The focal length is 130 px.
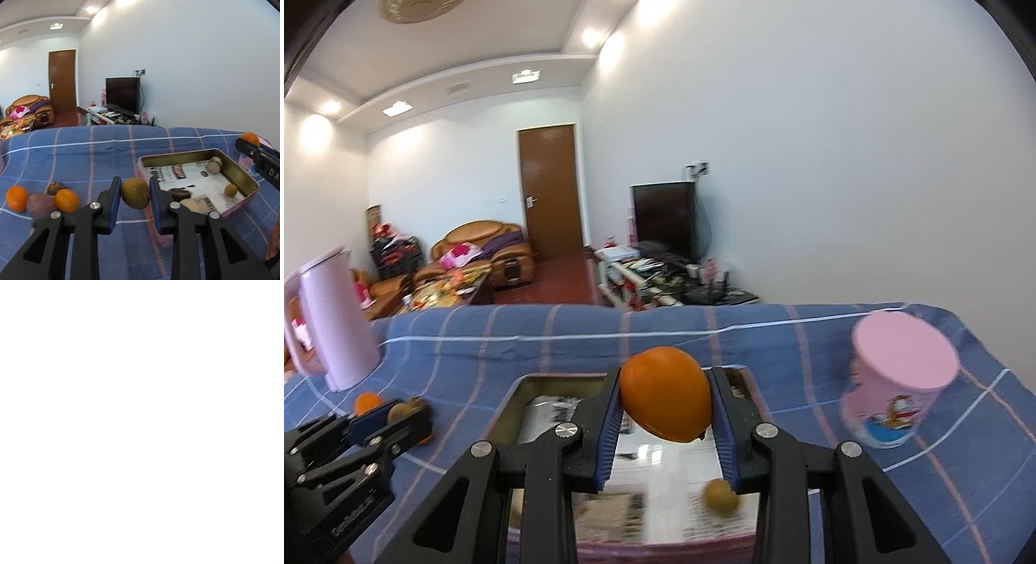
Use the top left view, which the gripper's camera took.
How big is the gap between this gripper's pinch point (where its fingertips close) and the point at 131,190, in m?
0.027

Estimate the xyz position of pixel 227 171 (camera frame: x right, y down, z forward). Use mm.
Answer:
(202, 67, 246)

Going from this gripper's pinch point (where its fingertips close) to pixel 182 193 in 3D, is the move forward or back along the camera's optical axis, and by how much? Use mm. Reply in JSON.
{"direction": "forward", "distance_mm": 47}

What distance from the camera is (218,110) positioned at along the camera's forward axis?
950mm

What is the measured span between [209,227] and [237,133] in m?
0.429

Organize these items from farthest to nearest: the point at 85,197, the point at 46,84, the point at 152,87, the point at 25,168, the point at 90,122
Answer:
the point at 46,84, the point at 90,122, the point at 152,87, the point at 25,168, the point at 85,197

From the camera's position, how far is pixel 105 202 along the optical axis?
0.078m

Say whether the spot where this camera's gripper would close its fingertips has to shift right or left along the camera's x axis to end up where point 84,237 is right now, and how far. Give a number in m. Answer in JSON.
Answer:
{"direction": "left", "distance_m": 0.021}

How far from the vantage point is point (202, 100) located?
3.435 ft

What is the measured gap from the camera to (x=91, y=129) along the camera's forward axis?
0.297m

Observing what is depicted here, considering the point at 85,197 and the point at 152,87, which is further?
the point at 152,87

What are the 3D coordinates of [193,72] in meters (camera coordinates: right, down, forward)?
(0.492, -0.620, 1.030)

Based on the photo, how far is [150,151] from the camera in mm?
290

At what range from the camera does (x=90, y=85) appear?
278.8 cm

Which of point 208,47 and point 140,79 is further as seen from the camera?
point 140,79

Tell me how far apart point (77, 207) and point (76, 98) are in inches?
172.65

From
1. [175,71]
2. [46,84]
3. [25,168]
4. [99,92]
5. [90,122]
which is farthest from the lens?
[46,84]

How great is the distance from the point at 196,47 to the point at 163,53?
0.397 meters

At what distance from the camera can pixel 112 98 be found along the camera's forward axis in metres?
1.881

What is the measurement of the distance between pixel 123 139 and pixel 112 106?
5.796 feet

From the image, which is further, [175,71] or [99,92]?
[99,92]

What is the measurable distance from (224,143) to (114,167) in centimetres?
30.7

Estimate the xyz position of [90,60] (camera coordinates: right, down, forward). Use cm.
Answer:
(-116.6, -193.4, 260.1)

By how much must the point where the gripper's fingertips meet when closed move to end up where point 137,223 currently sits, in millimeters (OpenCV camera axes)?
(2, 75, 32)

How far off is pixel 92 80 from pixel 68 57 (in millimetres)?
1678

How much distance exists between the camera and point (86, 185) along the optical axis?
21.7 centimetres

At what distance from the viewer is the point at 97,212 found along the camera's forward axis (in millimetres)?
67
